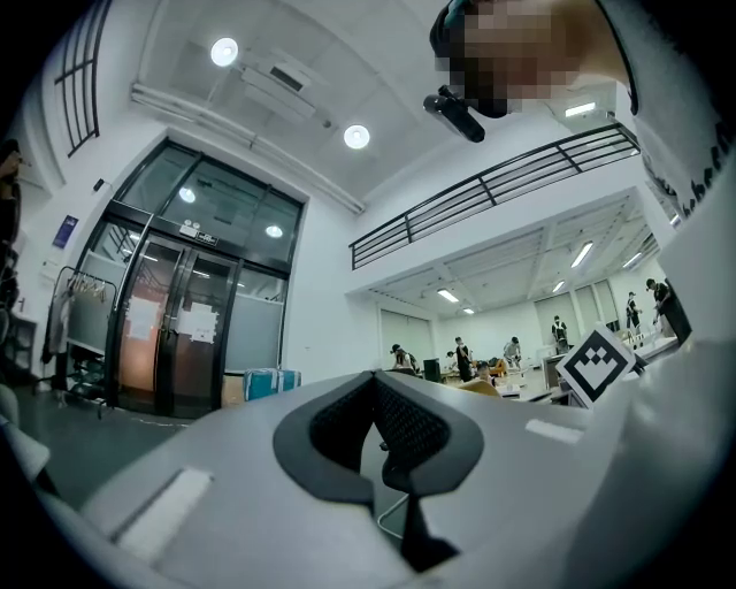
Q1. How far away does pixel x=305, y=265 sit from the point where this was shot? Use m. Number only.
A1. 3.07

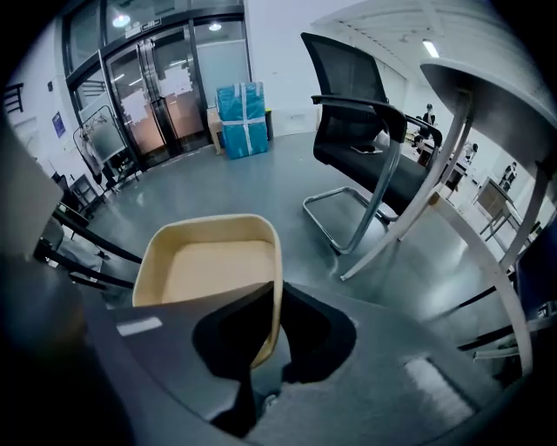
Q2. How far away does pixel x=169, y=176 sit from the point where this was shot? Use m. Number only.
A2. 1.52

